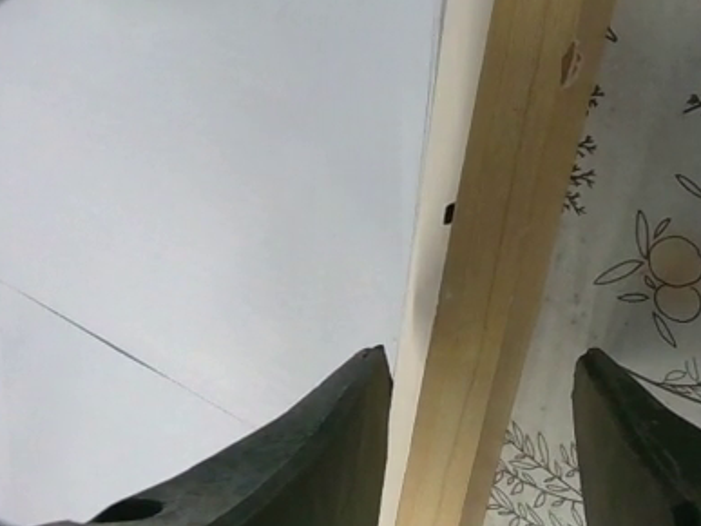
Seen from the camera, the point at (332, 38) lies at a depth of 16.3 centimetres.
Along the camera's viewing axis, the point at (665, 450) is 8.7 centimetres out.
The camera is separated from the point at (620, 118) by 13.2 centimetres.
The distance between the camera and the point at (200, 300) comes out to 21.4 centimetres.
